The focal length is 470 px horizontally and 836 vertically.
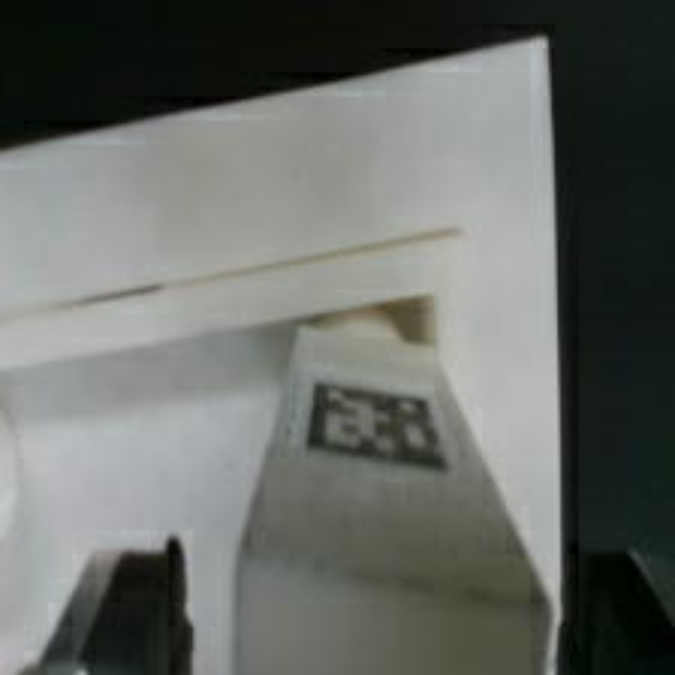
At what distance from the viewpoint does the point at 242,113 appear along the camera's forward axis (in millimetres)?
103

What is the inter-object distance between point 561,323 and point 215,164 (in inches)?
3.80

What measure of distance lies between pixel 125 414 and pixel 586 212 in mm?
133

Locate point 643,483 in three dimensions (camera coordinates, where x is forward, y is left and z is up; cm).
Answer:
(14.0, -8.8, -2.5)

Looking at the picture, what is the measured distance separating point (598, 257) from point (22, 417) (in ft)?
0.539

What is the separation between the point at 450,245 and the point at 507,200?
1.4 cm

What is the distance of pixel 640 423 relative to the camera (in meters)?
0.138

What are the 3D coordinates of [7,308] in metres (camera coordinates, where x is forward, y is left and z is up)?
(0.108, 0.076, 0.003)

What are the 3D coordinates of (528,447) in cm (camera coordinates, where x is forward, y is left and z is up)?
(11.1, -4.3, -1.5)

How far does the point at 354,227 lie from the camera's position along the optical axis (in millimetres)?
105

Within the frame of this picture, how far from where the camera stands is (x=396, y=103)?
0.102m

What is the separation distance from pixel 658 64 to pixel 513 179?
0.055 meters

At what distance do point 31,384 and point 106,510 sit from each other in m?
0.029

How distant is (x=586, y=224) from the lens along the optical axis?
131mm

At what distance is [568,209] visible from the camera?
0.131 metres

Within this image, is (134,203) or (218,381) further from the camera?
(218,381)

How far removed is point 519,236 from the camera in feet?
0.347

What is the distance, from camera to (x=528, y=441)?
0.362 ft

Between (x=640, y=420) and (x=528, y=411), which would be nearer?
(x=528, y=411)

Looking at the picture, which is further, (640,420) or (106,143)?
(640,420)

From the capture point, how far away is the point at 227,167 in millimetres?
104
